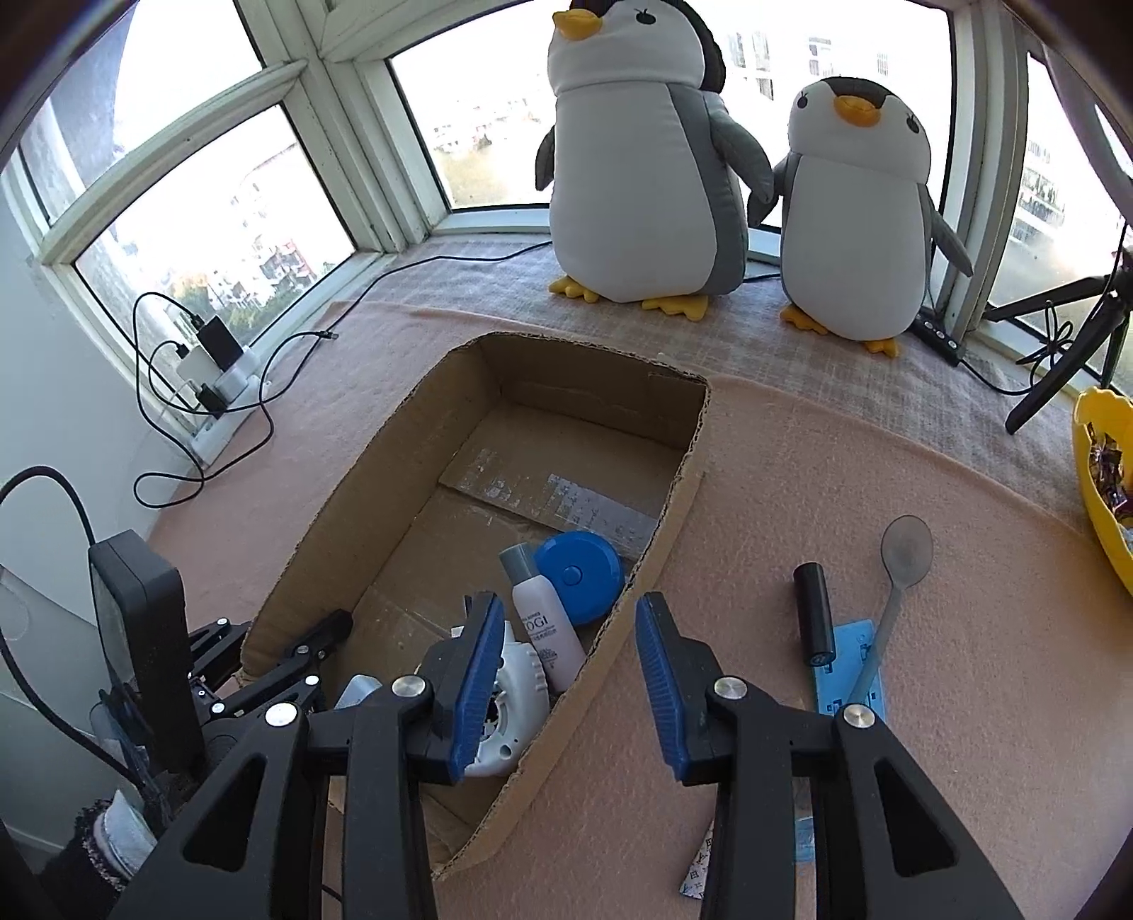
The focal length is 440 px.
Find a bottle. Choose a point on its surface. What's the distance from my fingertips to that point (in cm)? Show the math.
Where the fingertips would meet: at (572, 613), depth: about 12.9 cm
Bottle: at (544, 618), depth: about 18.9 cm
Forward = object depth - fingertip depth = 18.9 - 12.9 = 6.0 cm
Right of the fingertips: about -1.2 cm
Down from the fingertips: about 1.9 cm
Total distance = sqrt(forward^2 + right^2 + down^2) = sqrt(6.0^2 + (-1.2)^2 + 1.9^2) = 6.4 cm
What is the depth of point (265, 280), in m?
0.46
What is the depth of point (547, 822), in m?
0.17
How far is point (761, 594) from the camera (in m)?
0.21
